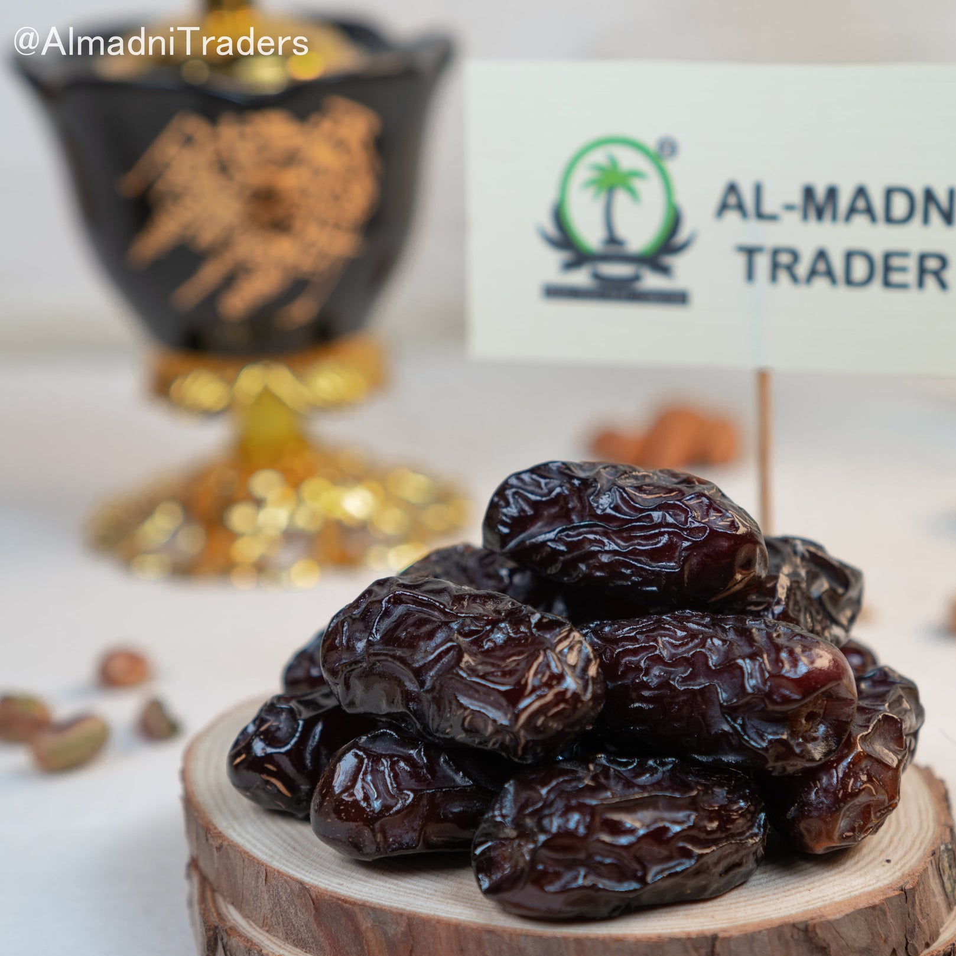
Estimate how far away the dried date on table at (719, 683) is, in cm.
40.8
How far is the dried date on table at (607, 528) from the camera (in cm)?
42.1
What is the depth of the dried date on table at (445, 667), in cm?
40.5
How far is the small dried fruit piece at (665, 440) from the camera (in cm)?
69.6
